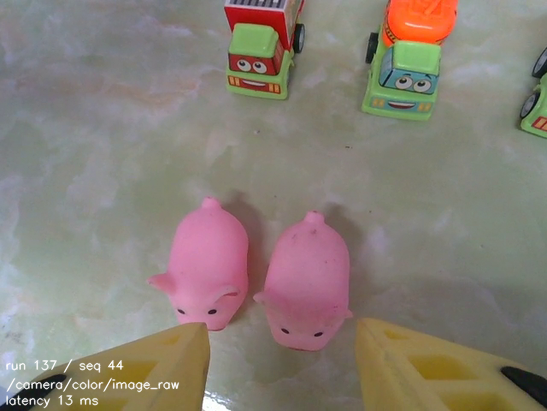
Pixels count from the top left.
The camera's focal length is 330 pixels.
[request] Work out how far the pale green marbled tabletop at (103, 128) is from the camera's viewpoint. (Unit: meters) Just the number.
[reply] 0.17
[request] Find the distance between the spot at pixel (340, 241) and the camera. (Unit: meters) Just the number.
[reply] 0.12
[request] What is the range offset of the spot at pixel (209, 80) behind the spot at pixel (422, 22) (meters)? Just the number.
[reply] 0.05
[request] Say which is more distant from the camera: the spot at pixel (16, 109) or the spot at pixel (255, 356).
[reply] spot at pixel (16, 109)
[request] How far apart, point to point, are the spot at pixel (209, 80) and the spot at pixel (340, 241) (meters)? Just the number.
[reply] 0.11
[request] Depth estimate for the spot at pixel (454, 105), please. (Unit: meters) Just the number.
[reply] 0.15
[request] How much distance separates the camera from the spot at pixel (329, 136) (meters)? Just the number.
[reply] 0.15
